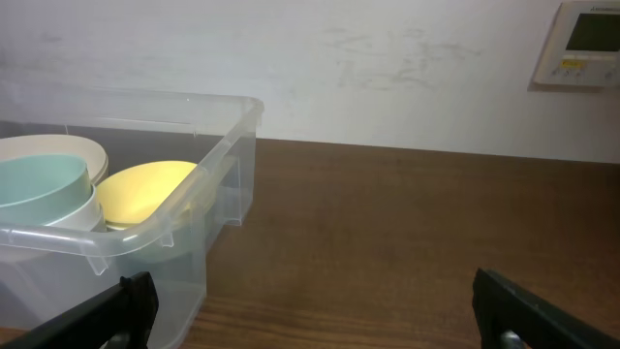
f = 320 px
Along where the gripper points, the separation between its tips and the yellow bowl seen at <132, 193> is 23.9 cm.
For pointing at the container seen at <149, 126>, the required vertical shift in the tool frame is down.
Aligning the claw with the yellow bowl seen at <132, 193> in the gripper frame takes 20.0 cm left and 9.6 cm down.
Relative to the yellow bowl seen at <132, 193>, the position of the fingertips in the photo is lower.
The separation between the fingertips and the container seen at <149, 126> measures 40.4 cm.
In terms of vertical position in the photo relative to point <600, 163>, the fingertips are further down.
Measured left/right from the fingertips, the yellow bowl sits 20.0 cm left.
